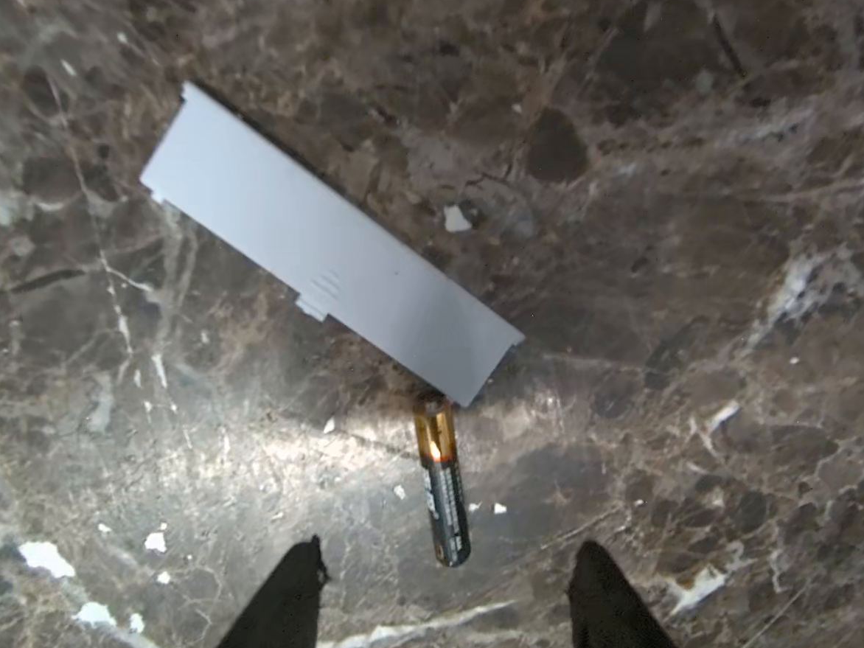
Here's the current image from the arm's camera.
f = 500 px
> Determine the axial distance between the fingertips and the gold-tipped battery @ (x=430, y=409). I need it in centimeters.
approximately 4.2cm
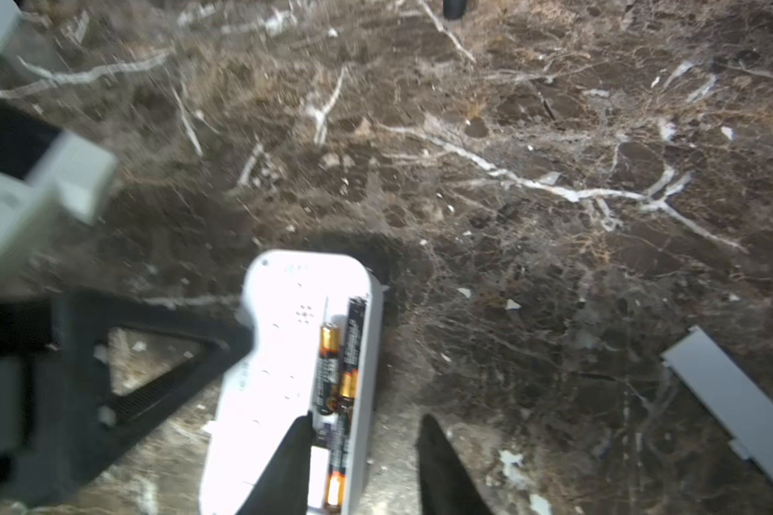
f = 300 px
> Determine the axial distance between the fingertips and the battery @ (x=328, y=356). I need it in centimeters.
approximately 5.4cm
